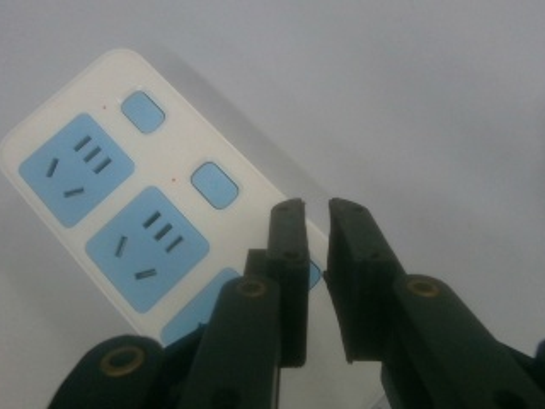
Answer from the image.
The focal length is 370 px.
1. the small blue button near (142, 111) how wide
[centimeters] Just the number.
1.1
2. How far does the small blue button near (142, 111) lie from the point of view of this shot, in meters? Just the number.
0.144
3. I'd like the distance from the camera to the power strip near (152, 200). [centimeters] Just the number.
13.6
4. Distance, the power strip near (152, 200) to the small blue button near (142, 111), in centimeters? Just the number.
3.6
